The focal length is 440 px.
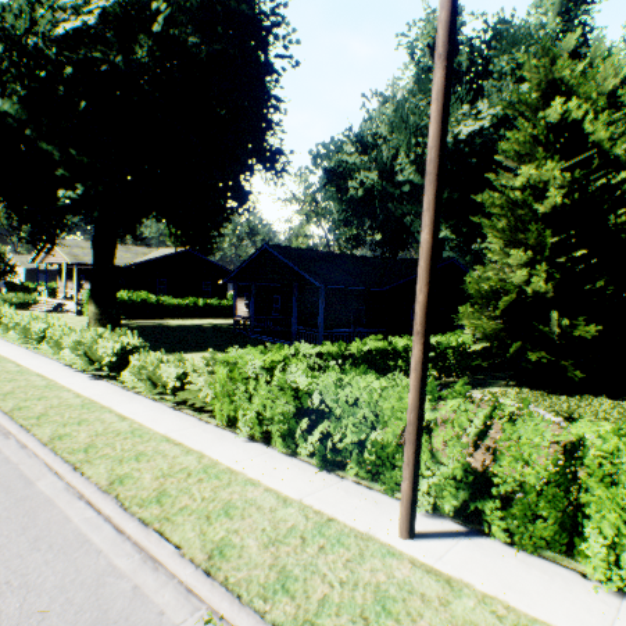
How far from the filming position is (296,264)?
24.7m

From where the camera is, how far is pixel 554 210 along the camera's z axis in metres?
15.2

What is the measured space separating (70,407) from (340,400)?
7362 millimetres

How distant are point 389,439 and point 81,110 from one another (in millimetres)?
21221

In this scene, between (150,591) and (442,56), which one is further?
(442,56)

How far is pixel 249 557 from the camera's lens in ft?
16.4

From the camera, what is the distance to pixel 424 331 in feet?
17.5

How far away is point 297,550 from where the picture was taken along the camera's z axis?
203 inches

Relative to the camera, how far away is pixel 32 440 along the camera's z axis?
28.1 ft

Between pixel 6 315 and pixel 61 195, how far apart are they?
8684 millimetres

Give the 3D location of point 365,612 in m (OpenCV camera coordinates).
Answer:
(0.53, 2.96, 4.11)

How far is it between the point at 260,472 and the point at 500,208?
13253 millimetres

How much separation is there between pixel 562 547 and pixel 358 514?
104 inches

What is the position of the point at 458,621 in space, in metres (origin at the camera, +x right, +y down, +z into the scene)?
(1.43, 3.01, 4.01)

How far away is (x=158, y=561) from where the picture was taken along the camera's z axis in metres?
5.06

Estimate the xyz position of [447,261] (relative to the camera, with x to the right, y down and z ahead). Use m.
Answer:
(8.73, -3.17, 28.48)

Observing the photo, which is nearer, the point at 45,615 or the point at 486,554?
the point at 45,615

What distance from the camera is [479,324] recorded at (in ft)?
54.0

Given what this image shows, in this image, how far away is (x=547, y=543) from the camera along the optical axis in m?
5.61

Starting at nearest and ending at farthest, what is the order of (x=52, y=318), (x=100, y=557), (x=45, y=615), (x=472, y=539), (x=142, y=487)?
(x=45, y=615)
(x=100, y=557)
(x=472, y=539)
(x=142, y=487)
(x=52, y=318)

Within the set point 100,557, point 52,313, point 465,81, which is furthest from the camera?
point 52,313

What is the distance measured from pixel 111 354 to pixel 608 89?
2189cm

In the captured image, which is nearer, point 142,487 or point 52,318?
point 142,487
